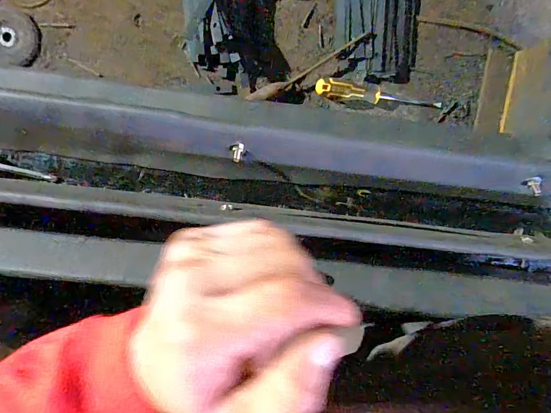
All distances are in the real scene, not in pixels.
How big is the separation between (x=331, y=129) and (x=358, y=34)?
0.519ft

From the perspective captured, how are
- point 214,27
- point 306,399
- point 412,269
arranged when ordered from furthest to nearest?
point 214,27 > point 412,269 > point 306,399

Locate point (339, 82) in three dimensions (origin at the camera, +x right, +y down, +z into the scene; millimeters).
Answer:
(106, -203, 581)

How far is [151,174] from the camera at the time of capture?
1.205 ft

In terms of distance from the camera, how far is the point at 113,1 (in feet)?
1.91

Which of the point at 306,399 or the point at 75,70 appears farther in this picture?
the point at 75,70

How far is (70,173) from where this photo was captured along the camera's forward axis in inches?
14.30

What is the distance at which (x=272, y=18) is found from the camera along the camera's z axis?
23.48 inches

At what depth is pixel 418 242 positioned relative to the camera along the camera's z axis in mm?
441

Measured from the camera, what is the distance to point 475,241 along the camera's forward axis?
406mm

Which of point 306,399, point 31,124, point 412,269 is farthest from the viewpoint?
point 412,269

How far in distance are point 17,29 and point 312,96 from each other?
492 mm

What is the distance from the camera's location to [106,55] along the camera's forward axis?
1.951ft

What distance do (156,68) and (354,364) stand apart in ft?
1.80

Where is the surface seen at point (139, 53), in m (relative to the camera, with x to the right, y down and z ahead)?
(-0.228, -0.257, 0.601)

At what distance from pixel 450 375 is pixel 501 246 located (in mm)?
159

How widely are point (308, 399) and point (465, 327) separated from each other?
0.818ft

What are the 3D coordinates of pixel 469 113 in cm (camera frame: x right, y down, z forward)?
(34.5, -16.6, 62.6)

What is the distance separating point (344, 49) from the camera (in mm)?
592

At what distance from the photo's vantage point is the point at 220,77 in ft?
1.99

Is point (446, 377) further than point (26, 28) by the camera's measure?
No

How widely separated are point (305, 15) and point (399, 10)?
15.5 centimetres

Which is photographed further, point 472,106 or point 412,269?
point 472,106
